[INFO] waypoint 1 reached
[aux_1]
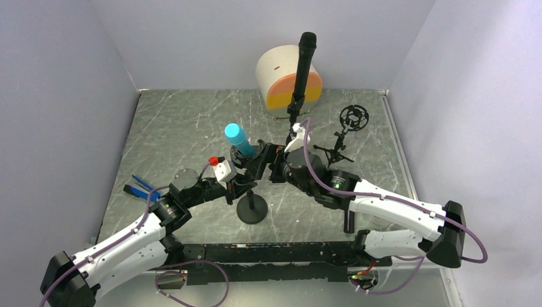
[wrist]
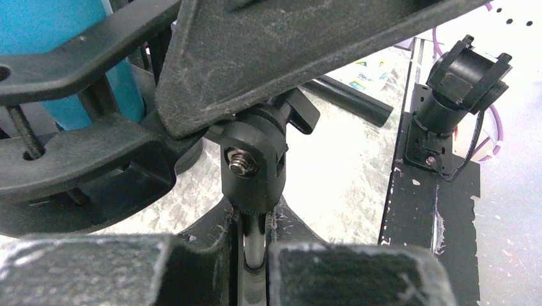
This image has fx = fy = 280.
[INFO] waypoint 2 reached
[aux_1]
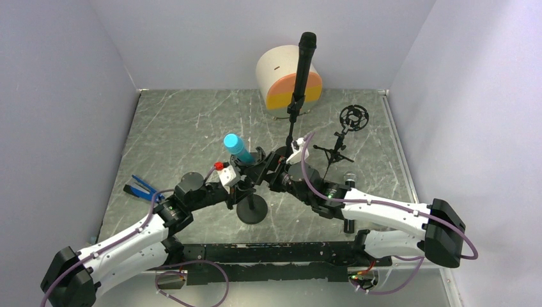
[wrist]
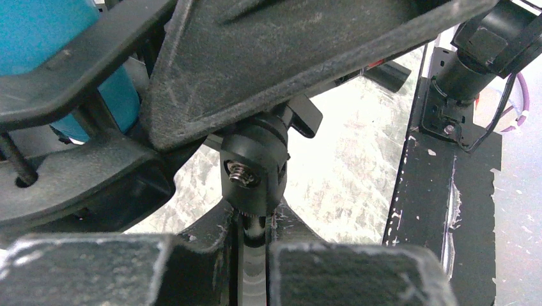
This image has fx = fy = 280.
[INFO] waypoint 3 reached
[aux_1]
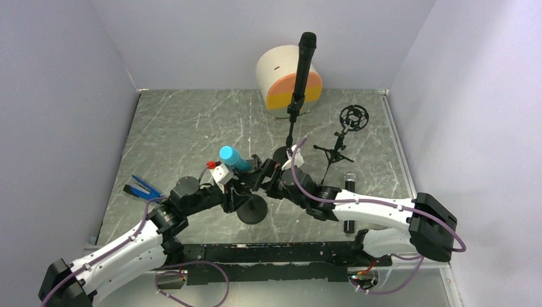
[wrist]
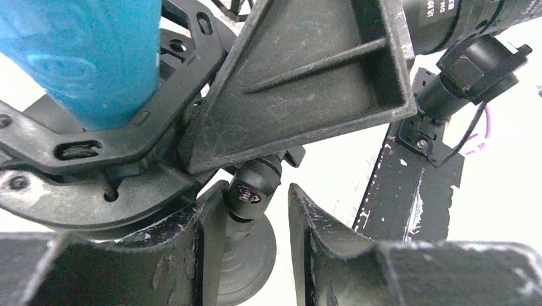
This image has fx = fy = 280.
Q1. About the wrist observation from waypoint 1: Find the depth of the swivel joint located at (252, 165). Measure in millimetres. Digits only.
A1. 79

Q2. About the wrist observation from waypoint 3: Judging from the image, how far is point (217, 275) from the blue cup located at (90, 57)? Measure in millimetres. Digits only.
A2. 93

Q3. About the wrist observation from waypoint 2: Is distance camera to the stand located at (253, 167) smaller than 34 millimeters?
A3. No

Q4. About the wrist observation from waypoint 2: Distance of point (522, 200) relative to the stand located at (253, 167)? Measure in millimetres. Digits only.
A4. 417

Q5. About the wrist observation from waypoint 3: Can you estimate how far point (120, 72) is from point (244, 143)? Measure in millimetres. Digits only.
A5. 44

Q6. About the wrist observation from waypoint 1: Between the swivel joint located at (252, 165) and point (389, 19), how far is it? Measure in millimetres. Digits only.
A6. 50

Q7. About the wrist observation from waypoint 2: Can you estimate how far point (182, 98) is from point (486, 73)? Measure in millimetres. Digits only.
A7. 426

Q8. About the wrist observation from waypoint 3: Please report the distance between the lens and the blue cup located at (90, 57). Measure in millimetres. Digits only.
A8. 60

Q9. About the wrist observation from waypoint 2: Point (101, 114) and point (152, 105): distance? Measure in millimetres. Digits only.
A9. 12

